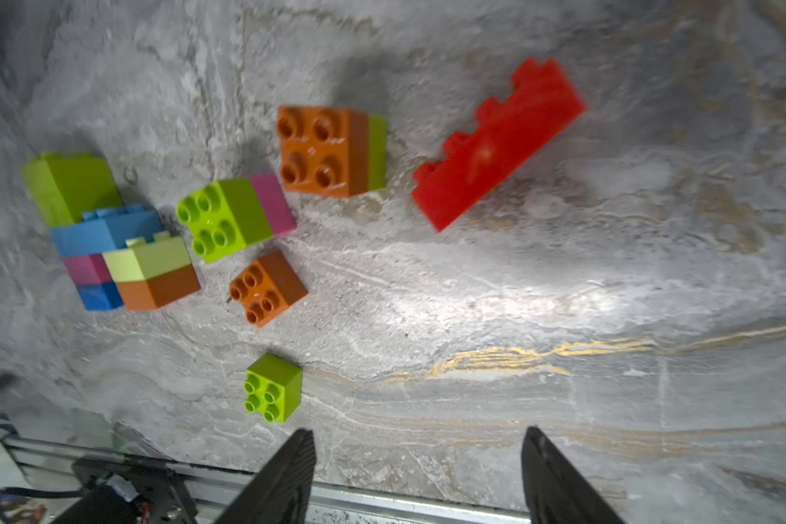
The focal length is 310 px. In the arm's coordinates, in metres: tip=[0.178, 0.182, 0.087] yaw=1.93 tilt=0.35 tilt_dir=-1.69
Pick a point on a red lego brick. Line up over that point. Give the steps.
Red lego brick: at (518, 124)
Where the gripper would land: (469, 323)
Offset right in the picture ≈ 0.018 m
Offset up in the picture ≈ 0.090 m
Picture right, in the arm's axes = (cos(yaw), sin(yaw)) = (cos(1.93), sin(1.93)) = (-0.352, 0.936)
Picture up, in the arm's axes = (-sin(yaw), cos(yaw)) = (-0.936, -0.352)
Move = offset right · picture right + offset up · picture up = 0.018 · (-0.352, 0.936) + 0.090 · (-0.936, -0.352) = (-0.091, -0.015) m
Target = tip + move = (0.178, 0.182) + (-0.091, -0.015) = (0.087, 0.167) m
Length of the move = √((-0.091)² + (-0.015)²) = 0.092 m
Lined up before the move (within 0.02 m)? 0.092 ≥ 0.02, so no
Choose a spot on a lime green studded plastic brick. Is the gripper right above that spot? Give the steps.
Lime green studded plastic brick: at (220, 211)
Where the gripper would land: (469, 323)
Offset right in the picture ≈ -0.118 m
Offset up in the picture ≈ 0.055 m
Picture right, in the arm's axes = (cos(yaw), sin(yaw)) = (cos(1.93), sin(1.93)) = (-0.352, 0.936)
Picture up, in the arm's axes = (-sin(yaw), cos(yaw)) = (-0.936, -0.352)
Move = offset right · picture right + offset up · picture up = -0.118 · (-0.352, 0.936) + 0.055 · (-0.936, -0.352) = (-0.010, -0.130) m
Target = tip + move = (0.178, 0.182) + (-0.010, -0.130) = (0.168, 0.052) m
Length of the move = √((-0.010)² + (-0.130)²) = 0.130 m
Lined up (within 0.02 m)? 0.130 ≥ 0.02, so no
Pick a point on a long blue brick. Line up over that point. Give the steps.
Long blue brick: at (108, 227)
Where the gripper would land: (469, 323)
Offset right in the picture ≈ -0.222 m
Offset up in the picture ≈ 0.040 m
Picture right, in the arm's axes = (cos(yaw), sin(yaw)) = (cos(1.93), sin(1.93)) = (-0.352, 0.936)
Picture up, in the arm's axes = (-sin(yaw), cos(yaw)) = (-0.936, -0.352)
Move = offset right · picture right + offset up · picture up = -0.222 · (-0.352, 0.936) + 0.040 · (-0.936, -0.352) = (0.041, -0.222) m
Target = tip + move = (0.178, 0.182) + (0.041, -0.222) = (0.219, -0.040) m
Length of the move = √(0.041² + (-0.222)²) = 0.226 m
Lined up before the move (within 0.02 m)? 0.226 ≥ 0.02, so no
